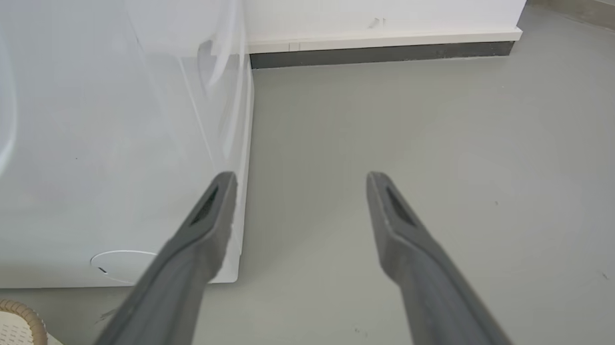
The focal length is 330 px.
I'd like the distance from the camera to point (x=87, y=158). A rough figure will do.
250 millimetres
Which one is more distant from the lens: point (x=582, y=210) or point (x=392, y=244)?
point (x=582, y=210)
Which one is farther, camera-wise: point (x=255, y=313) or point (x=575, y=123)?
point (x=575, y=123)
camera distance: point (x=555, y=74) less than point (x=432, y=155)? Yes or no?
no
